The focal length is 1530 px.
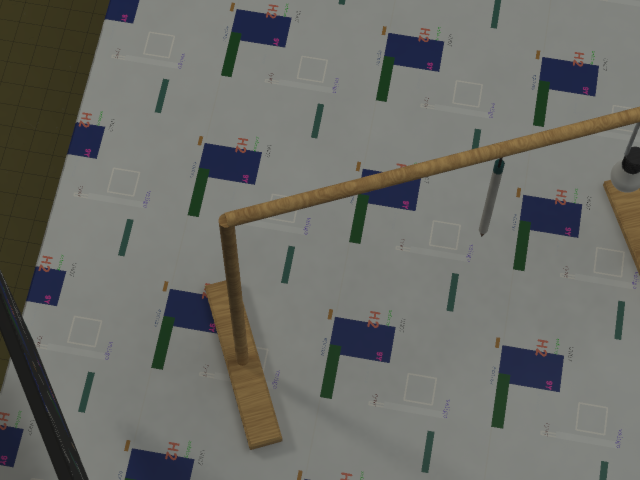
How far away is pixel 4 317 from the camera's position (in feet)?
3.06

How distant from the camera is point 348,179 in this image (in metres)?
1.46

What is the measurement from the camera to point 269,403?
4.453ft

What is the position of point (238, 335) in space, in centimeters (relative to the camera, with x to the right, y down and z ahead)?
(-6.9, 8.1, 130.2)

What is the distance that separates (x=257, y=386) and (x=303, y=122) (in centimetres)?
27.7

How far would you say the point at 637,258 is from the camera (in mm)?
1418

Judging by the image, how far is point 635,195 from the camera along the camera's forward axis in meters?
1.44

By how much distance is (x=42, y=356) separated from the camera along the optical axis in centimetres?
138.7

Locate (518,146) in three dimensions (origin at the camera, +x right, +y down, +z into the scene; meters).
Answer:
(0.146, -0.069, 1.126)

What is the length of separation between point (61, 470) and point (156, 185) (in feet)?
1.95

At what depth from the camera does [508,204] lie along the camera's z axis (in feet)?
4.77

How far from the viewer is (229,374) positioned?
4.495 feet

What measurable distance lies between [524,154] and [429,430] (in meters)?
0.29

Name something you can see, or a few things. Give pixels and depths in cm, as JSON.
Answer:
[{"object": "pen", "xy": [491, 197], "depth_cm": 120.2}]

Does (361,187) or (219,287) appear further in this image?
(219,287)

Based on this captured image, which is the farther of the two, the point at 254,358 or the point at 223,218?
the point at 254,358

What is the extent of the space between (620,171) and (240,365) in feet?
1.26
